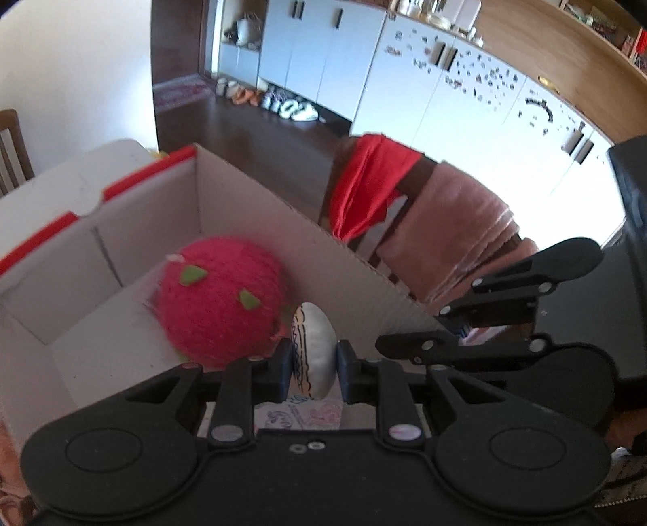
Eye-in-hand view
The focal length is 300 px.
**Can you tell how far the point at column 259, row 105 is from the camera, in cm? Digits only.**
204.4

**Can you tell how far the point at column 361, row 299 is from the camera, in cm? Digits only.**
18.6

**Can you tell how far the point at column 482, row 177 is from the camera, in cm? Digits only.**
137.6

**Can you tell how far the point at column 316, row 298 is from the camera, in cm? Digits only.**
21.7

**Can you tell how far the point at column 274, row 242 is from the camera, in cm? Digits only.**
21.5

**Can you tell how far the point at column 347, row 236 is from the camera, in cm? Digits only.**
52.9

